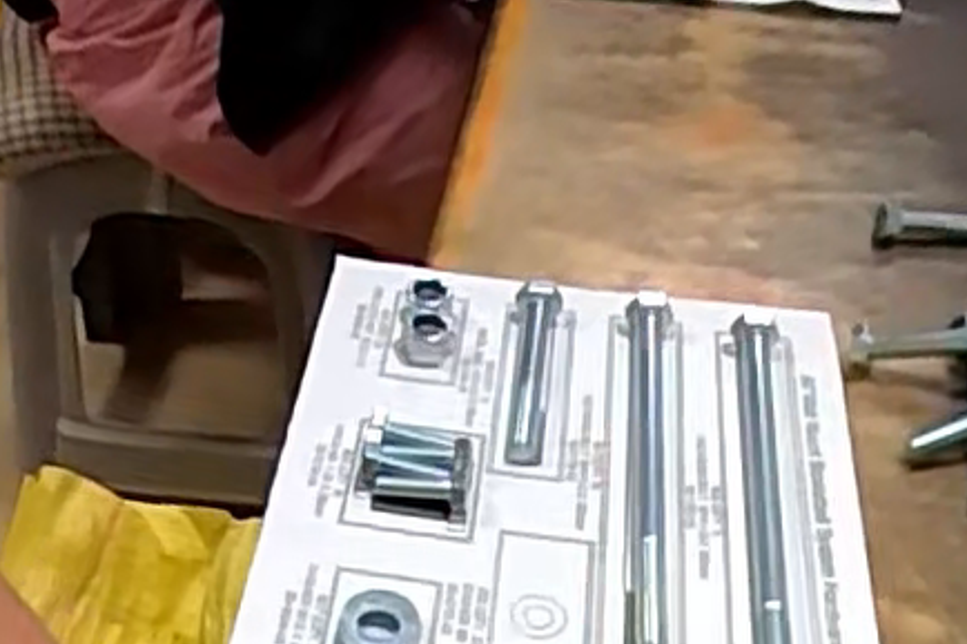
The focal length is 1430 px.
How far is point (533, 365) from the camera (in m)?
0.501
